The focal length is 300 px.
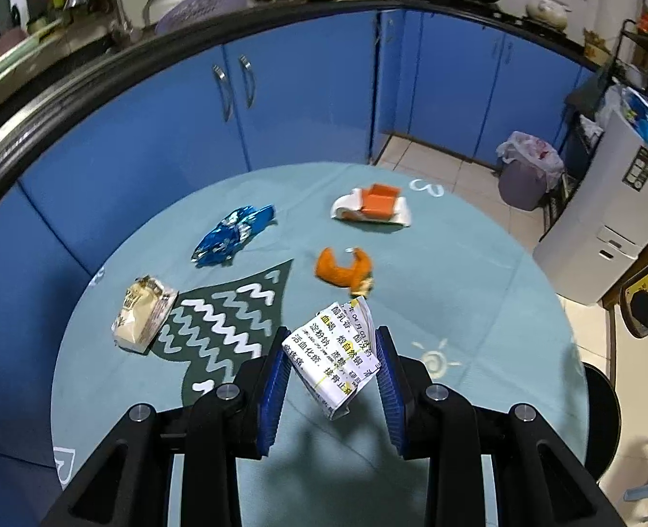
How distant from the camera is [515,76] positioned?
0.91 m

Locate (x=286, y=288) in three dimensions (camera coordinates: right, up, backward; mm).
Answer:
(-35, -23, -270)

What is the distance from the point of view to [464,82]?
1079mm

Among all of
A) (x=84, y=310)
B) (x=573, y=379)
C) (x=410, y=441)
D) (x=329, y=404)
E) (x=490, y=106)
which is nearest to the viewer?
(x=410, y=441)

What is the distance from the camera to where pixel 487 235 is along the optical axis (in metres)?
0.30

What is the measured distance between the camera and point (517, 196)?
45.13 inches

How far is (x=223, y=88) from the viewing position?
427mm

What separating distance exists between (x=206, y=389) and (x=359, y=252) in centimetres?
18.2

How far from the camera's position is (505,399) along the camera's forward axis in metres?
0.19

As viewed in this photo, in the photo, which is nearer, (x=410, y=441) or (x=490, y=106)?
(x=410, y=441)

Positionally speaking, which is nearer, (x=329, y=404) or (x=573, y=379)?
(x=329, y=404)

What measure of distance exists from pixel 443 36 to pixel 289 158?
0.99m

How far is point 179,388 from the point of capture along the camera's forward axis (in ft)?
0.70

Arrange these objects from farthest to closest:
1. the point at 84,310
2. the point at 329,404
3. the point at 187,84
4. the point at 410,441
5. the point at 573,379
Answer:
the point at 187,84
the point at 84,310
the point at 573,379
the point at 329,404
the point at 410,441

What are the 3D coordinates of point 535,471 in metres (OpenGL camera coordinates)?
(0.046, -0.046, -0.040)

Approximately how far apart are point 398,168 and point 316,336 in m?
1.38

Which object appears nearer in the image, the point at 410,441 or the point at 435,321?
the point at 410,441

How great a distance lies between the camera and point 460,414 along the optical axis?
6.3 cm

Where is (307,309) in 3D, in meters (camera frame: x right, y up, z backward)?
(-0.014, -0.039, -0.255)

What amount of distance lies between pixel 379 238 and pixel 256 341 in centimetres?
15.8

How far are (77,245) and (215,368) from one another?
0.908ft

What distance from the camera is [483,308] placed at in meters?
0.24

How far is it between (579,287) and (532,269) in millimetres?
935
